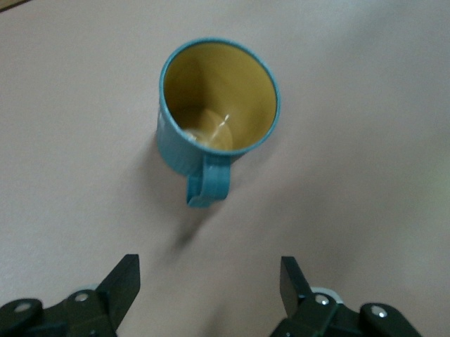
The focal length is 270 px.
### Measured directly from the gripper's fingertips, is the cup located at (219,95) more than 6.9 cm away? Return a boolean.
true

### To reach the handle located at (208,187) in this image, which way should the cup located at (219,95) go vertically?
down

